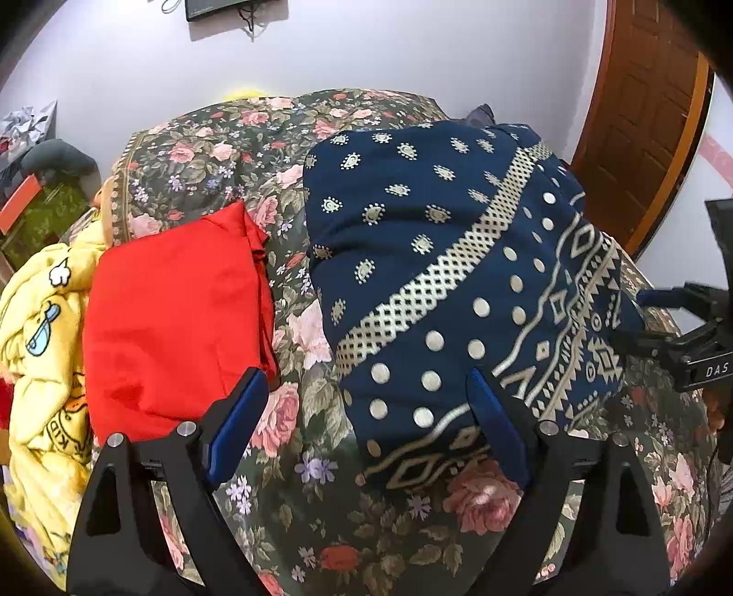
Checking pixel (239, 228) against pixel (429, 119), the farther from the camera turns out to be pixel (429, 119).
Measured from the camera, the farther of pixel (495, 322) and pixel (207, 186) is pixel (207, 186).
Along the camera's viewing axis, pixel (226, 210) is 29.4 cm out.
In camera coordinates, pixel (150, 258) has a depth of 24.5 cm.
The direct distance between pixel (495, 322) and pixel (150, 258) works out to 33.2 cm.
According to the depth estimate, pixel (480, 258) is 12.7 cm from the camera.
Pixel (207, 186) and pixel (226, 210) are 9.9 cm apart.
